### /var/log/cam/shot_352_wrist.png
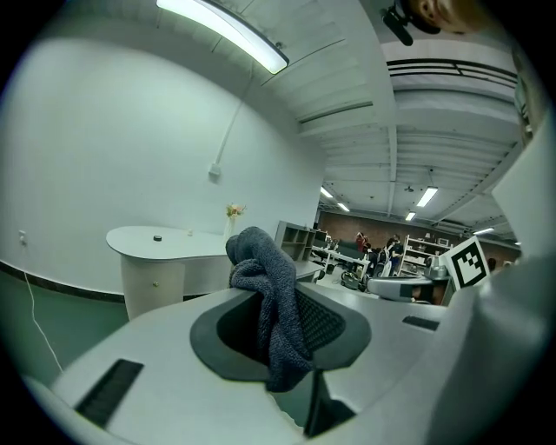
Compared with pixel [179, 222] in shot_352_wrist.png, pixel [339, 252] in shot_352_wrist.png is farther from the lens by 2.918m.
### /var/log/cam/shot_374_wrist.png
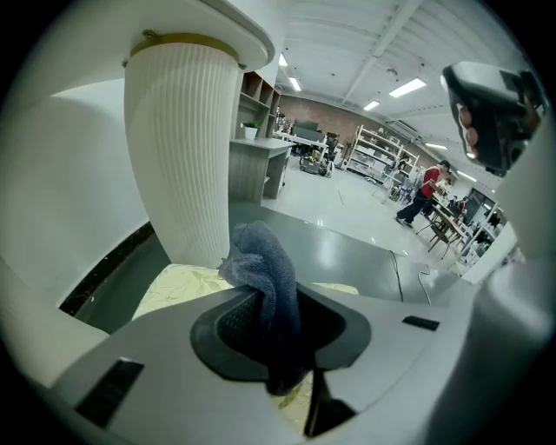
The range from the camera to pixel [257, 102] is 0.904m.
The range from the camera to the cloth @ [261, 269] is 0.098m.
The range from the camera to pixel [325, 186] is 2.659m.
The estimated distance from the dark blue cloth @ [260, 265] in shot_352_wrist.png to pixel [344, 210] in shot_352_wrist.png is 5.441m.
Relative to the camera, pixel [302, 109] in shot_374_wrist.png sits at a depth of 4.145m.
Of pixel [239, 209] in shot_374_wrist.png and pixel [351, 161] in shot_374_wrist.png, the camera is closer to pixel [239, 209] in shot_374_wrist.png.
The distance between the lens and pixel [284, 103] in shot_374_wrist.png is 4.123m.
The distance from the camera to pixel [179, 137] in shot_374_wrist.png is 0.197m.
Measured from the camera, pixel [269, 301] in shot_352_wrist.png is 0.092m away.
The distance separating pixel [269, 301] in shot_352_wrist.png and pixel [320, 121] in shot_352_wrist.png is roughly 2.203m.
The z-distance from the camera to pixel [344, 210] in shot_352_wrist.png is 4.832m.
